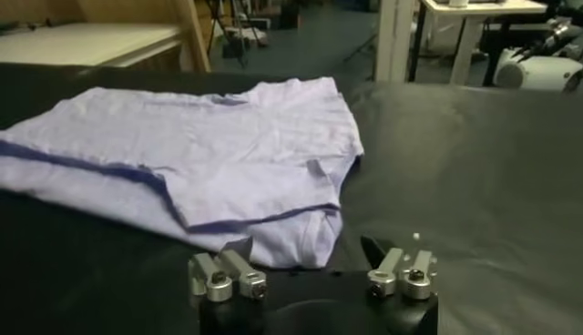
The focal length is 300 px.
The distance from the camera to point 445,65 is 116 inches.
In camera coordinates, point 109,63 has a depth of 36 inches.
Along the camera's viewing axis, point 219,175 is 13 inches out.
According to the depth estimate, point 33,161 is 15 inches from the camera.
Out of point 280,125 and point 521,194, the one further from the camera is point 280,125.
